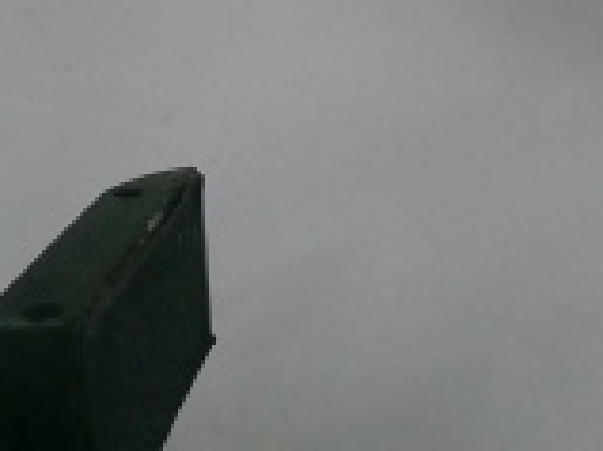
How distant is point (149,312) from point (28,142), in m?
Estimated: 0.127 meters.

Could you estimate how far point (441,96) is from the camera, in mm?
About 198 millimeters.

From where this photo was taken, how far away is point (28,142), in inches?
It's about 7.8 inches away.

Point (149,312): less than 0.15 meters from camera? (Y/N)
Y.

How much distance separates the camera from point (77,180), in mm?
It's about 191 millimeters away.

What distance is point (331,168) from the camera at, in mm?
Maybe 188 millimeters.

